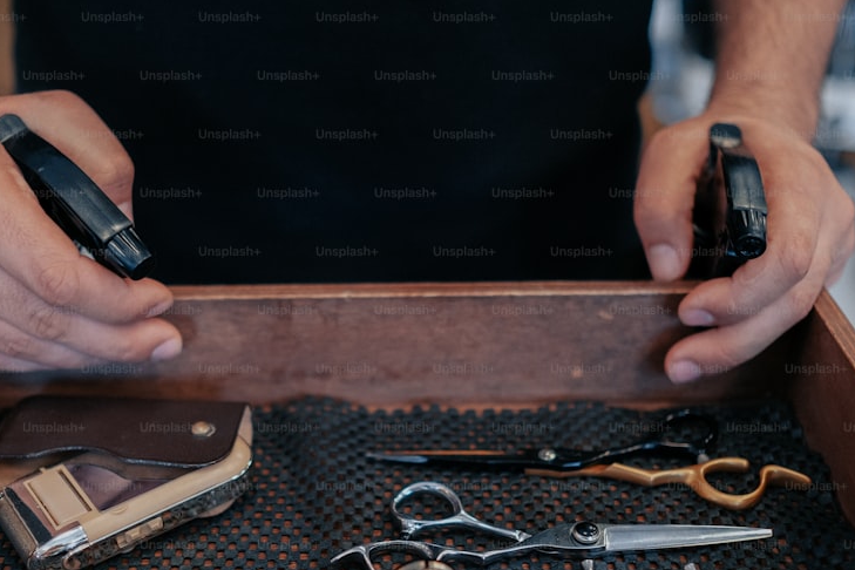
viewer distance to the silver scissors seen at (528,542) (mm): 524
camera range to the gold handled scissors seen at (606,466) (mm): 561
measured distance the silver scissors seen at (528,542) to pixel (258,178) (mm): 262
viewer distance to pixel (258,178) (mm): 709
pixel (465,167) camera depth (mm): 708
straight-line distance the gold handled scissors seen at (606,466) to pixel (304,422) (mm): 120
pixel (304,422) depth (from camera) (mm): 584
